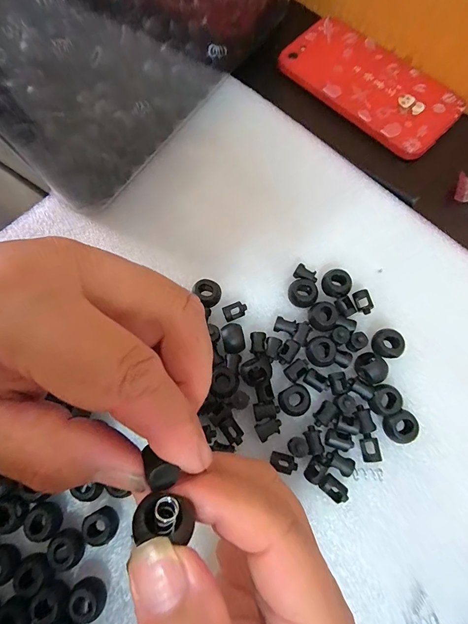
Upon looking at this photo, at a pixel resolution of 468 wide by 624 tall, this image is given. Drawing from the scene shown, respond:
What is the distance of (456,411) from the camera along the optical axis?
0.197 metres

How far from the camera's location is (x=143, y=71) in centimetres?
23.7

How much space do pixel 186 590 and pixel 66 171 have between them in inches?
8.31

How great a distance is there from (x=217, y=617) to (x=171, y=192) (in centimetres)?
22.8

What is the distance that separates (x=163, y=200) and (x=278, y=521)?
0.204 metres

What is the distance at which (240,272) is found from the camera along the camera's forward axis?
22.7cm

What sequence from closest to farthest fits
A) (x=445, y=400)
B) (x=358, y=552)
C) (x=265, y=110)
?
1. (x=358, y=552)
2. (x=445, y=400)
3. (x=265, y=110)

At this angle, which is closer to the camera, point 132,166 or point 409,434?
point 409,434

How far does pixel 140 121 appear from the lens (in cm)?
22.9

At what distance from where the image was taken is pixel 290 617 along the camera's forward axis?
9.9cm

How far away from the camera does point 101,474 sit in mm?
101

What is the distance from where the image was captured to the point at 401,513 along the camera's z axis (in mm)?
184

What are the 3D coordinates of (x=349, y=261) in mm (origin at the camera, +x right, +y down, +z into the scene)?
(77, -34, 228)

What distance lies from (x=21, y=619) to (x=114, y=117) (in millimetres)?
277

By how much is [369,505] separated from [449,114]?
279 millimetres

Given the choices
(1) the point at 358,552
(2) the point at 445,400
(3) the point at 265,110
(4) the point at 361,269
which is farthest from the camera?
(3) the point at 265,110

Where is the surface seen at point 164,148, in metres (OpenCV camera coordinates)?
(-0.051, -0.120, 0.250)

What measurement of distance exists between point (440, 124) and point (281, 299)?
0.186m

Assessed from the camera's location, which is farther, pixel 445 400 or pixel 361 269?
pixel 361 269

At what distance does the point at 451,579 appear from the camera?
0.174 meters

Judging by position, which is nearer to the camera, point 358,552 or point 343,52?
point 358,552

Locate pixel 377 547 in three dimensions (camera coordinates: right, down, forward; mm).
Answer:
(75, 124, 180)

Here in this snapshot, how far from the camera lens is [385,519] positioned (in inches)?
7.22
